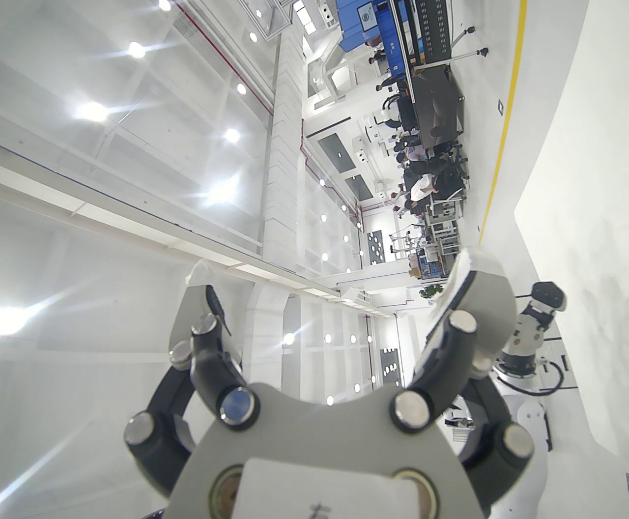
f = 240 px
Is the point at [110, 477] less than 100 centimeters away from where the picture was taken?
No
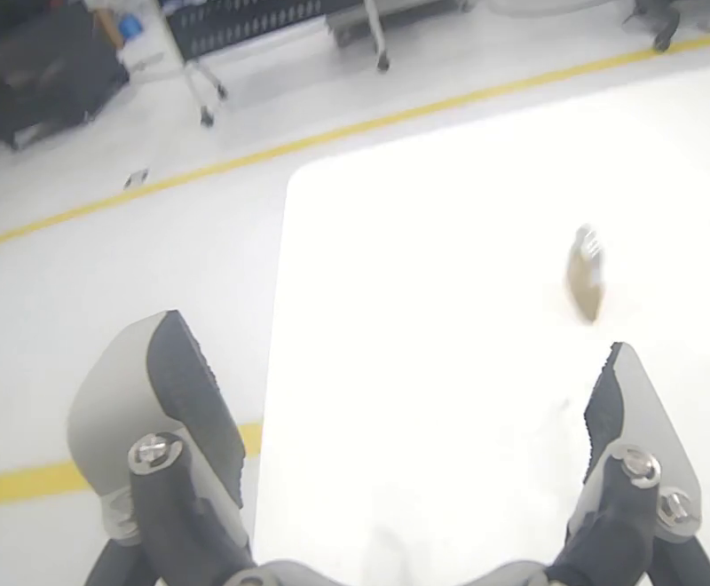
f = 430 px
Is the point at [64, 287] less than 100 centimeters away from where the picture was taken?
No
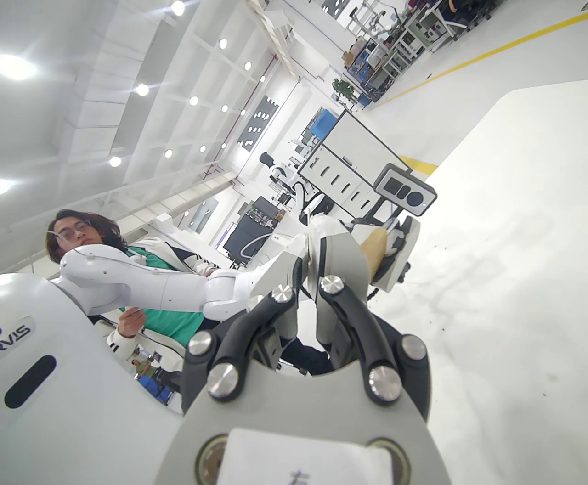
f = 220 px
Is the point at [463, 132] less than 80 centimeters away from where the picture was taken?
No
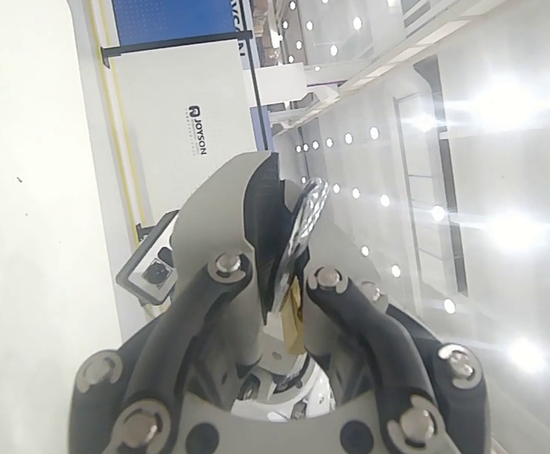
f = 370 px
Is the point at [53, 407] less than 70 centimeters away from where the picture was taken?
Yes
